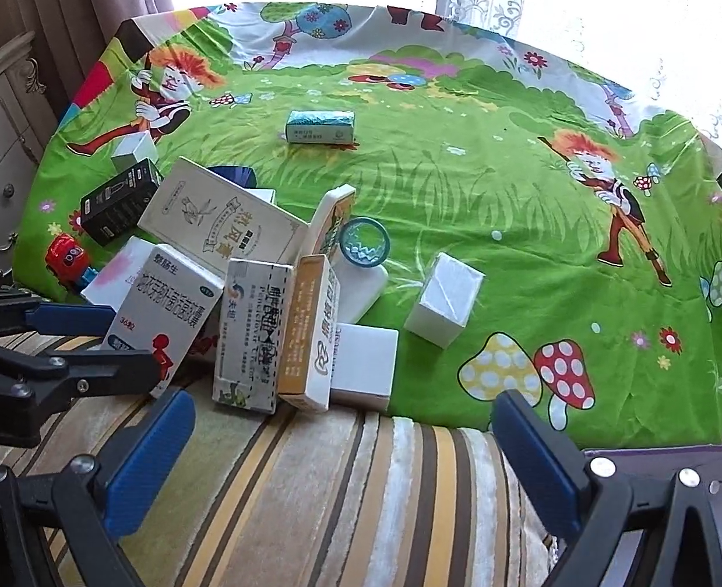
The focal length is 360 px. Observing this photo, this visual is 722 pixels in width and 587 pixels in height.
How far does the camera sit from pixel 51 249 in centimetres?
20.9

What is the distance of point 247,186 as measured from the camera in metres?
0.298

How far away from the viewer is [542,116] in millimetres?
440

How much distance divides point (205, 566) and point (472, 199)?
0.341 meters

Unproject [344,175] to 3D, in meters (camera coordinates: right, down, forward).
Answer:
(-0.015, -0.114, 0.332)

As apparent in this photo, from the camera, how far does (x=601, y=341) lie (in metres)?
0.251

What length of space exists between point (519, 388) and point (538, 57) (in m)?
0.591

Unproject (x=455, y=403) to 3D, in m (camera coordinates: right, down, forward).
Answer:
(0.063, 0.073, 0.226)

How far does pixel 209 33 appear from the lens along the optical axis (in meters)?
0.444

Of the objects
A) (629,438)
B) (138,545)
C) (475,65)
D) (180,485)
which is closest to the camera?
(138,545)

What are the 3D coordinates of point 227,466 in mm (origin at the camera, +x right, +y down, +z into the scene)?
(-58, 77, 137)

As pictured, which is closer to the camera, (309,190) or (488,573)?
(488,573)

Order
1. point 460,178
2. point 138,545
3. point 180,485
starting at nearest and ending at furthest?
point 138,545, point 180,485, point 460,178

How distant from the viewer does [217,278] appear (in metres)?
0.170

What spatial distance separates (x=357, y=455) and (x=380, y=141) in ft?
1.054

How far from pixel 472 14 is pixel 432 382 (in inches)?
26.16

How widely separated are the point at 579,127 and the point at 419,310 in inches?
17.95

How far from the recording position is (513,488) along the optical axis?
6.16 inches

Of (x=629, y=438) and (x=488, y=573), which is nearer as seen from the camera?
(x=488, y=573)

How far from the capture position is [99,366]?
0.112m

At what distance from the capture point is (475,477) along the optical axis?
15.7cm

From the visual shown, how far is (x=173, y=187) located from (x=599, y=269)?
0.360m

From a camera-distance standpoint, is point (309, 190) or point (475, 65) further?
point (475, 65)
